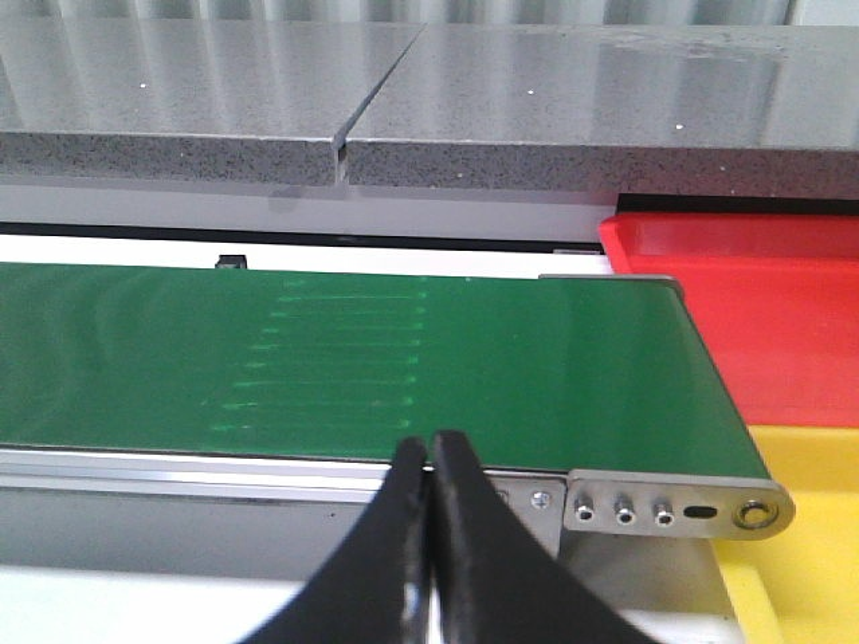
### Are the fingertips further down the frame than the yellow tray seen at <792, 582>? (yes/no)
no

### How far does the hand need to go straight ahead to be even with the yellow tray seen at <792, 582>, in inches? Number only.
5.0

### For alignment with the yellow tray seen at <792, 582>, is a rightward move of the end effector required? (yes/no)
yes

